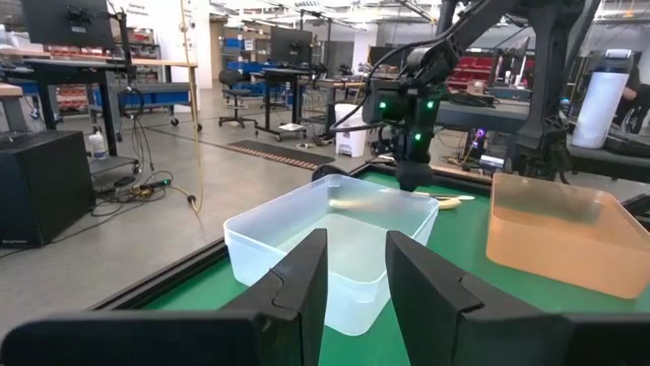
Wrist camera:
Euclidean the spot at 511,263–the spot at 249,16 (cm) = 633.0
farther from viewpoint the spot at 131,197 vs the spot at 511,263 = spot at 131,197
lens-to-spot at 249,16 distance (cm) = 571.8
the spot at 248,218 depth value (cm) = 38.9
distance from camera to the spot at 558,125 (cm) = 62.0
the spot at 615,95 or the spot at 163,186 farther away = spot at 163,186
